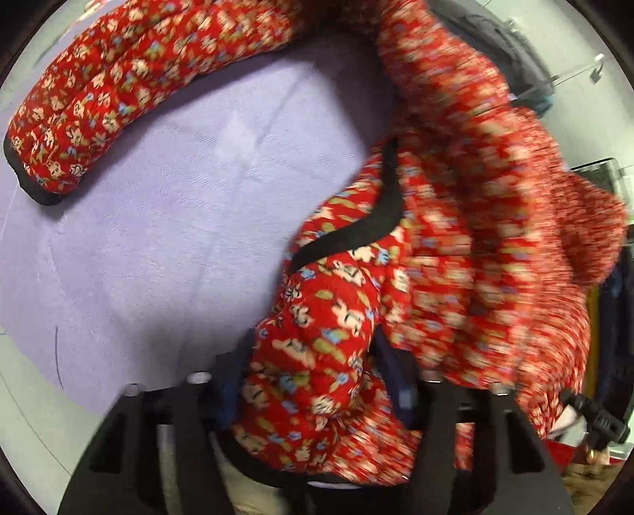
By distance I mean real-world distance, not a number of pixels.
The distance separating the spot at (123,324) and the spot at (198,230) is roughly 0.082m.
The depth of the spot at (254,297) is 0.145m.
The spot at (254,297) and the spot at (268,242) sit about 0.035m from each other.
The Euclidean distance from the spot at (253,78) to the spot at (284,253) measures 0.150m.
